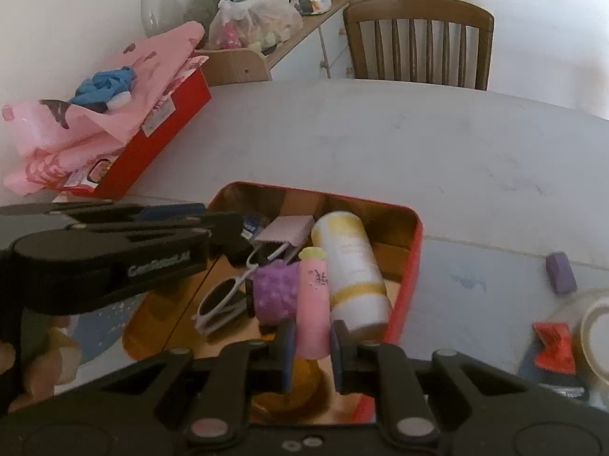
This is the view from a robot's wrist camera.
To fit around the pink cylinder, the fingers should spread 1.4 centimetres.
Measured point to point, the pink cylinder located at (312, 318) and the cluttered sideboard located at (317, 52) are 81.1 centimetres apart.
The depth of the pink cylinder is 14.3 centimetres.
